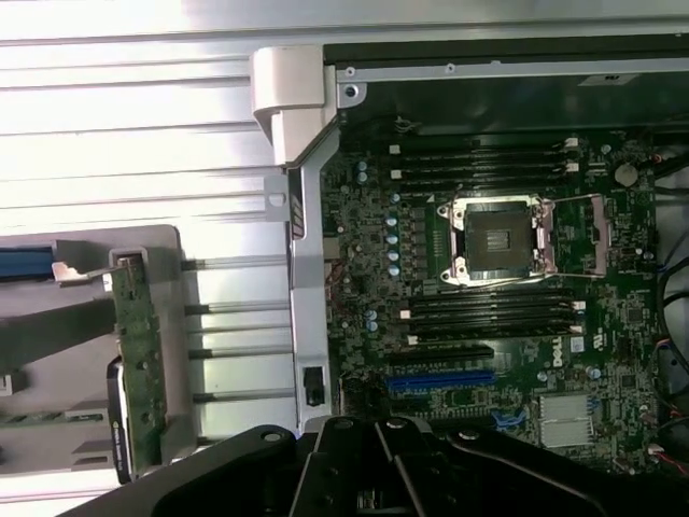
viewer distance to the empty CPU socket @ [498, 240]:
361 mm
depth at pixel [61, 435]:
366 mm
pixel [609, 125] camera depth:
355 mm
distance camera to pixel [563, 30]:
367 mm
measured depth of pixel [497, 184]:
359 mm
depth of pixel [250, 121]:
370 mm
